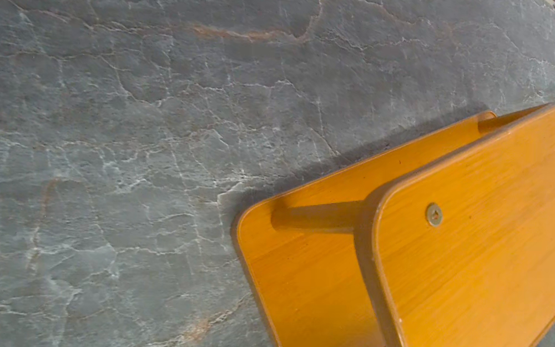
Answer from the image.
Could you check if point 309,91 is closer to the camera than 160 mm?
no

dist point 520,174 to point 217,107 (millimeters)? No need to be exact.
~178 mm

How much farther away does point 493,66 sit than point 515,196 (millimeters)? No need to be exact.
~227 mm

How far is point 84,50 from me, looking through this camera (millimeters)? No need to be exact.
~229 mm

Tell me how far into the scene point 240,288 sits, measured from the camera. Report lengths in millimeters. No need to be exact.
~241 mm

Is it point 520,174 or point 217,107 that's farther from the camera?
point 217,107

